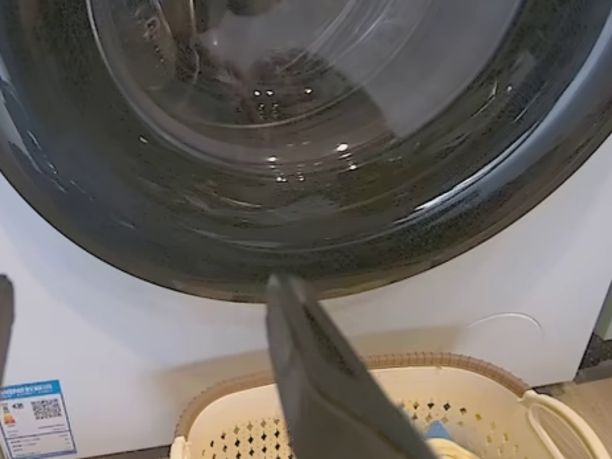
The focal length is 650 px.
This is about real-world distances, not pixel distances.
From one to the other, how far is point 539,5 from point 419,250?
193 millimetres

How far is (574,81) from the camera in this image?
0.50 m

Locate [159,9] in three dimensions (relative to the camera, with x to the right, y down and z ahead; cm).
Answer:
(-9.7, -15.0, 43.0)

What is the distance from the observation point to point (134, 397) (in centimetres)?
61.4

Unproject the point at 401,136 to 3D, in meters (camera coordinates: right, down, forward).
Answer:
(0.069, -0.069, 0.517)

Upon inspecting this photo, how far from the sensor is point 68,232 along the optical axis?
453 mm

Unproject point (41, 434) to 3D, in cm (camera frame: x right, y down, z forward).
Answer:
(-25.8, 20.7, 61.3)

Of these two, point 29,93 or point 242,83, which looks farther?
point 242,83

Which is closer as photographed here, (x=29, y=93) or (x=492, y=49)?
(x=29, y=93)

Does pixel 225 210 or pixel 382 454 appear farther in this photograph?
pixel 225 210

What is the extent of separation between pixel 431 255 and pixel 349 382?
0.47 meters

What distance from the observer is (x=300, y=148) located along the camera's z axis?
20.51 inches

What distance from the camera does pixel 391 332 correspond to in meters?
0.65

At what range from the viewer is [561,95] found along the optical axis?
0.50 m

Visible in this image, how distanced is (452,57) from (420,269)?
0.17 meters

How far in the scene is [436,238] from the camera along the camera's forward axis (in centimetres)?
54.1

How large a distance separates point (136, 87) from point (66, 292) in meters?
0.19

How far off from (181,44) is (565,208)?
363 millimetres

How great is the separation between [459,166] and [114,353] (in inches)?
12.96

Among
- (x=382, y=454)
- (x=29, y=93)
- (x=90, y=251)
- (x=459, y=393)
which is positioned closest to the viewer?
(x=382, y=454)

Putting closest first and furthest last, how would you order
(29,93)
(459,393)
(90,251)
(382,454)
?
(382,454) → (29,93) → (90,251) → (459,393)

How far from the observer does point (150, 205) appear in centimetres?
47.2

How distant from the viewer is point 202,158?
489 millimetres
